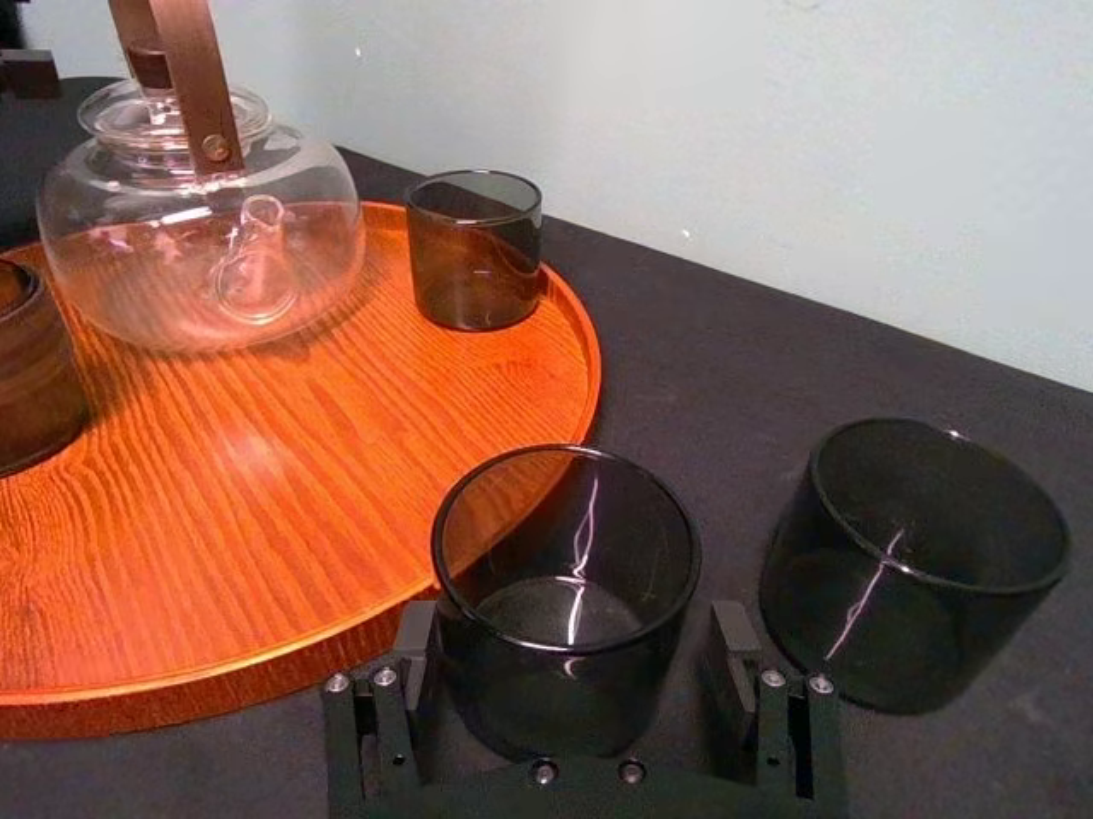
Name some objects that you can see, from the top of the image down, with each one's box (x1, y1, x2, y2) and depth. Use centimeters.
1. clear glass teapot: [38, 0, 364, 350]; 27.9 cm
2. orange wooden tray: [0, 203, 601, 737]; 23.2 cm

